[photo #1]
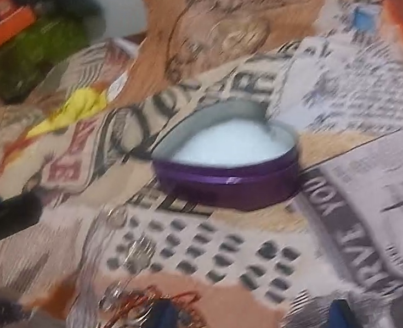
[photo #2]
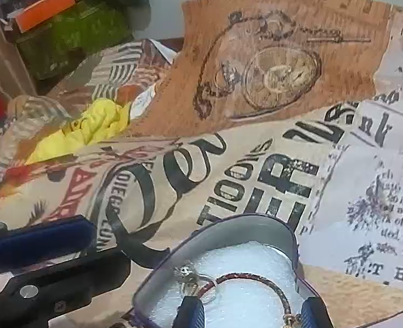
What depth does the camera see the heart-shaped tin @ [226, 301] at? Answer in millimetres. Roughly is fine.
approx. 171mm

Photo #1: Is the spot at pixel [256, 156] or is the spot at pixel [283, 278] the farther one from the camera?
the spot at pixel [256, 156]

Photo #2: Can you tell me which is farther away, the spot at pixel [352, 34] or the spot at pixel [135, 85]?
the spot at pixel [135, 85]

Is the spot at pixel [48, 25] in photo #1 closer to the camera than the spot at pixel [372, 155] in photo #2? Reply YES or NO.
NO

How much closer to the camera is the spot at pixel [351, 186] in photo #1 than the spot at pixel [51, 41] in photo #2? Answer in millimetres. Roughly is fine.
1217mm

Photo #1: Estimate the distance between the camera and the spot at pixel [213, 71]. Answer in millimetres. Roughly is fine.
approx. 426mm

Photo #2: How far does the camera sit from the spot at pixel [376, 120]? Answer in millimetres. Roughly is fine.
approx. 312mm

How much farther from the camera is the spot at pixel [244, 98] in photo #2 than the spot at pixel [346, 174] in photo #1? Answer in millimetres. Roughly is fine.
302mm

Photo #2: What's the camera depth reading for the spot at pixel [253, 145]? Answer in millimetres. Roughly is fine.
approx. 309mm

